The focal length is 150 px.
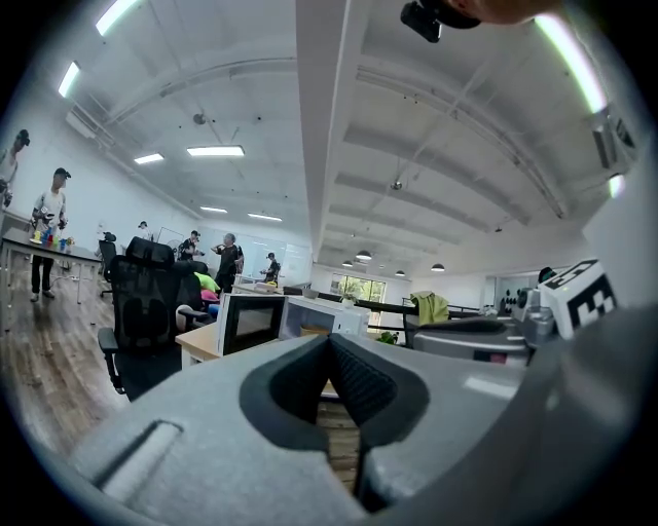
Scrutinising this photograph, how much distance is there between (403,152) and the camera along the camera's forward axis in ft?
7.71

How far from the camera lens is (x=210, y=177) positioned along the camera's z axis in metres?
3.80

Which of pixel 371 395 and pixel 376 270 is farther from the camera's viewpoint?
pixel 376 270

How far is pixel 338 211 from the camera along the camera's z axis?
480.7 cm

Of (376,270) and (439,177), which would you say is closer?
(439,177)

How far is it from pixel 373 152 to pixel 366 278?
15.118ft

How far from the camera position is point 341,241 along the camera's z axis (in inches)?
248.48

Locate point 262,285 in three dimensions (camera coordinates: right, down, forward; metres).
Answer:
(-1.117, 0.446, 2.534)

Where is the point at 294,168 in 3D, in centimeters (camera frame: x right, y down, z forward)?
(-81.4, -223.5, 346.7)

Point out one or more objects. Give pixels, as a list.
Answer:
- microwave (315,314)

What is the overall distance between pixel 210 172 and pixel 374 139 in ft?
14.72

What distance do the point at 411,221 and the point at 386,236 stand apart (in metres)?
1.28

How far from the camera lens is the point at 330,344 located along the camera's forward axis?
105mm

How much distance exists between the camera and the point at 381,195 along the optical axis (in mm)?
3820

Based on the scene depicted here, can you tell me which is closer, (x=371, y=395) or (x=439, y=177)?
(x=371, y=395)

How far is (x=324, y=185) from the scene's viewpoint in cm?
164.1

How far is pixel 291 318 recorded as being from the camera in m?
0.88

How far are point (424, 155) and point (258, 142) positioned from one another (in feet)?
10.92
